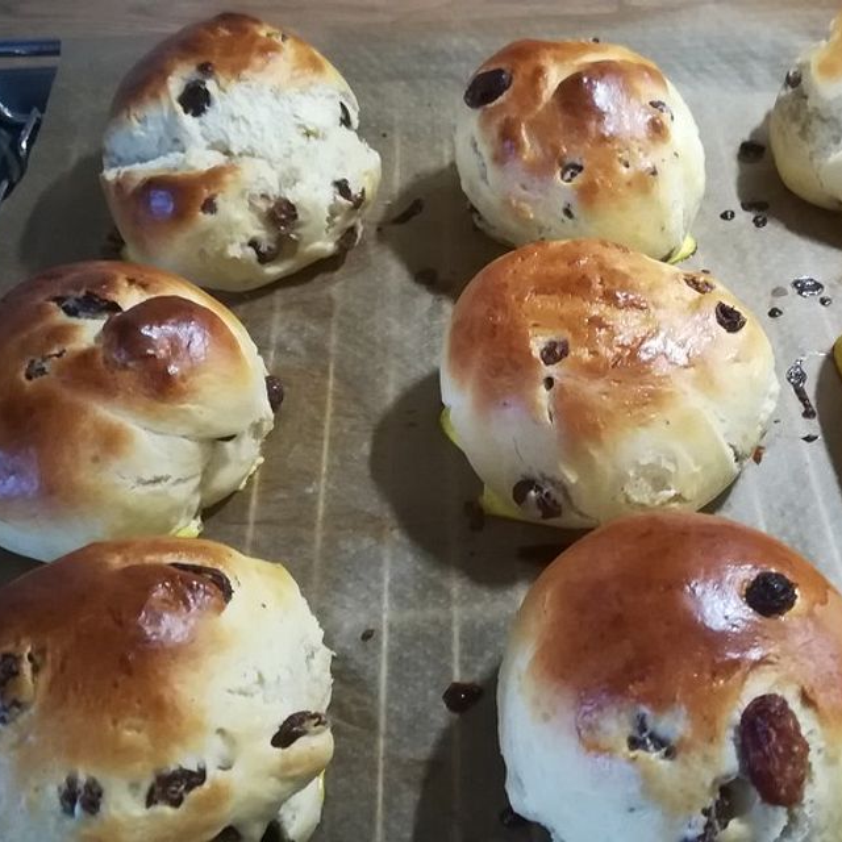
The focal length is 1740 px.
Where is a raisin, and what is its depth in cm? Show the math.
Position in the image: (774, 750)
Endpoints: (762, 696), (786, 805)
Span in pixels = √((786 - 762)² + (805 - 696)²) = 112 px
Actual span ≈ 2.2 cm
Distance from the camera = focal length × actual span / span in pixels = 1740 × 2.2 / 112 = 34.2 cm
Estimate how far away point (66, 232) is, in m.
0.500
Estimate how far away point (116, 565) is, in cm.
36.4
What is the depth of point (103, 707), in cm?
34.3
